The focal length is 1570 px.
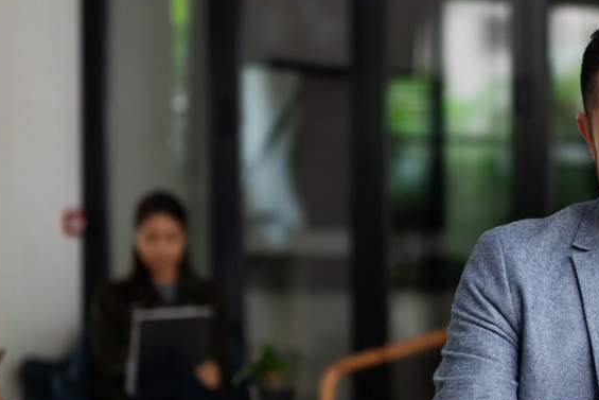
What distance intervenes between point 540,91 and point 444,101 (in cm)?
48

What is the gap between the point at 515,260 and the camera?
2290 millimetres

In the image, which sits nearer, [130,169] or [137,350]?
[137,350]

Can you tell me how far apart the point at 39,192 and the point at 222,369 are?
1.81 meters

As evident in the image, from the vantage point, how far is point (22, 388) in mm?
7351

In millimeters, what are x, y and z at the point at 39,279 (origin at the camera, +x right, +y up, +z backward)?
(-1246, -382, -7553)

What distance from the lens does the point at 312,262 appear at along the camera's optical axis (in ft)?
22.9

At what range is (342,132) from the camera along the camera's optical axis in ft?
22.3

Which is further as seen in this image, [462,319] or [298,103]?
[298,103]

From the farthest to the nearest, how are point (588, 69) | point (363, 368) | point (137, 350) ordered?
point (363, 368)
point (137, 350)
point (588, 69)

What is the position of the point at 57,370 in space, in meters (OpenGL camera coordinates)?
(-1.13, -0.80, -7.33)

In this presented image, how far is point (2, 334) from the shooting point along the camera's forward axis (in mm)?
7373

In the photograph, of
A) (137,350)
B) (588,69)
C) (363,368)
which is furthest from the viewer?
(363,368)

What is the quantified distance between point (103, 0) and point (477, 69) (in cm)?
224

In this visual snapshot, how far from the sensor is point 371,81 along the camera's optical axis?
263 inches

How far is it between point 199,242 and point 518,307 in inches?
204

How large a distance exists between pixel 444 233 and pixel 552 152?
0.62 meters

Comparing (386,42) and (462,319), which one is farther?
(386,42)

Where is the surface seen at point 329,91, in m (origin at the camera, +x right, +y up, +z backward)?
(0.13, 0.47, -6.87)

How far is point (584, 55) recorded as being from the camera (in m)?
2.25

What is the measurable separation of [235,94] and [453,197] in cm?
129

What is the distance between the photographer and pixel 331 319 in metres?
6.87

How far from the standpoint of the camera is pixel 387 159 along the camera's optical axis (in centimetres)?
663
